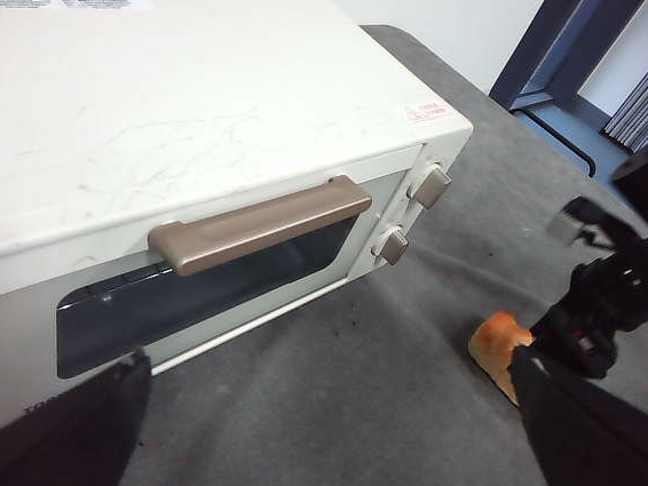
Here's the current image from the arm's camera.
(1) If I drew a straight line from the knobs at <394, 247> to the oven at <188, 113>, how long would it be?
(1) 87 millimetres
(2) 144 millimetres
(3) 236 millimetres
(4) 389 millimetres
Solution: 3
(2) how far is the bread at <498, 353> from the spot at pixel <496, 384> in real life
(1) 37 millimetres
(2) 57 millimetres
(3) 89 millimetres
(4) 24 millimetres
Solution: 1
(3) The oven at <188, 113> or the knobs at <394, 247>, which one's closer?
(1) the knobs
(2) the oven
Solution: 2
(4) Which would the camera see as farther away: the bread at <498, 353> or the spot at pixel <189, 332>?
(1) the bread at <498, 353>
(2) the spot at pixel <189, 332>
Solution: 1
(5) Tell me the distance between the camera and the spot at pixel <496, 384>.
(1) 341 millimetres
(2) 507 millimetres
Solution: 2
